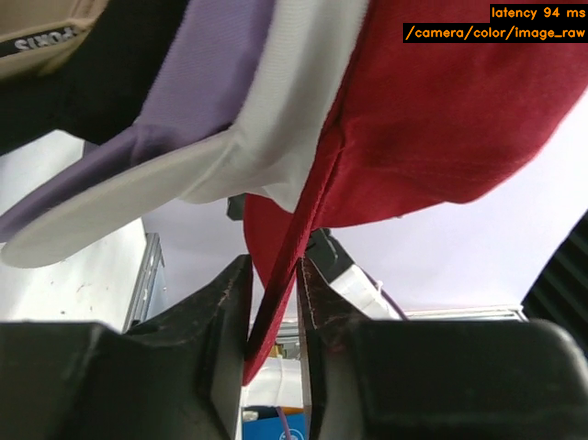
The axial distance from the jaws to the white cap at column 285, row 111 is eleven millimetres.
